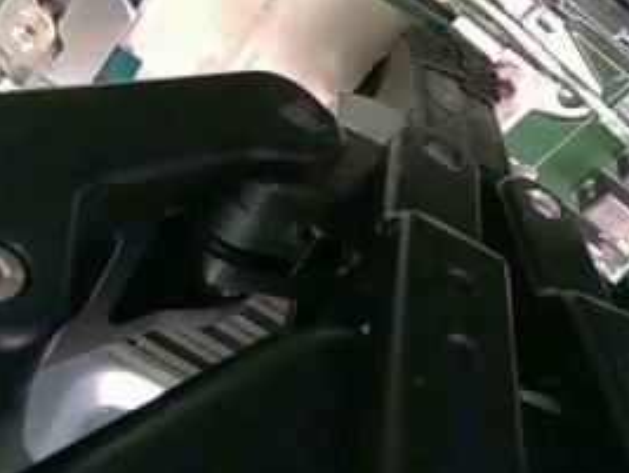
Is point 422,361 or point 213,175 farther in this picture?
point 213,175

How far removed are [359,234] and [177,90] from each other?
0.026 meters

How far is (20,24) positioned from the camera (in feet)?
0.533

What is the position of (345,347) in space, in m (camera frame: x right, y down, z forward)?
(0.003, 0.010, 0.086)

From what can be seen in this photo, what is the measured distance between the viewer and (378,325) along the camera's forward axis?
0.281ft

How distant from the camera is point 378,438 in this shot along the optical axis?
0.072 metres

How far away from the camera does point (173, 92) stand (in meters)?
0.103

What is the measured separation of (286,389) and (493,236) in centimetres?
4.7

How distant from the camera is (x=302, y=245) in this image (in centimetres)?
11.2

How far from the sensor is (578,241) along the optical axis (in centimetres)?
11.8

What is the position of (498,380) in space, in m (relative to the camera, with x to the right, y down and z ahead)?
(0.016, 0.012, 0.081)

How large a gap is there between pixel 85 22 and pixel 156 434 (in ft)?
0.344

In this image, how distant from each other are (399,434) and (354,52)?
9.5cm

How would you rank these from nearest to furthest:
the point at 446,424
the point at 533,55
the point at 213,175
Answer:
the point at 446,424
the point at 213,175
the point at 533,55

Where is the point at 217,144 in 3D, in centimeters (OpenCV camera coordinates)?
(-1.0, -1.0, 10.0)

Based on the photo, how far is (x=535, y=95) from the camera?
16.1cm

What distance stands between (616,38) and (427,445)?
10.6 centimetres

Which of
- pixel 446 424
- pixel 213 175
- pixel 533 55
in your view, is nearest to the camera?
pixel 446 424

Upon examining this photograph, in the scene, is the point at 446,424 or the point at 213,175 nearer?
the point at 446,424

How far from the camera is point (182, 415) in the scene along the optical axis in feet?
0.241

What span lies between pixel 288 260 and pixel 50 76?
0.251 feet

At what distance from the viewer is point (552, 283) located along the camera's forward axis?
0.349 ft

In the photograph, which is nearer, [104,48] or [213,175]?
[213,175]
